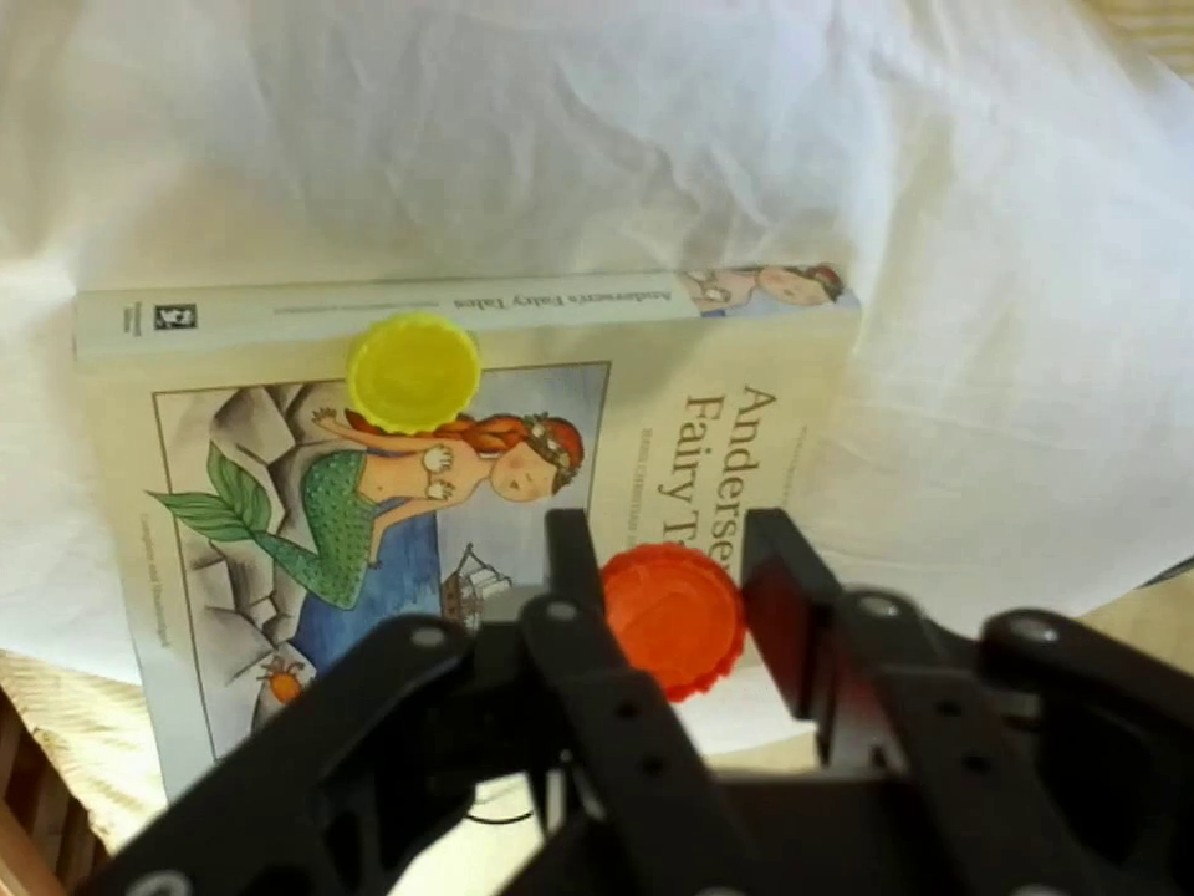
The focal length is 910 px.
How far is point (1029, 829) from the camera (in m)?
0.077
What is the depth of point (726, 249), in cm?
24.3
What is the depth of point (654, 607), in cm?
16.6
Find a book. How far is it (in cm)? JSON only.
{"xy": [307, 524], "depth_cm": 23.8}
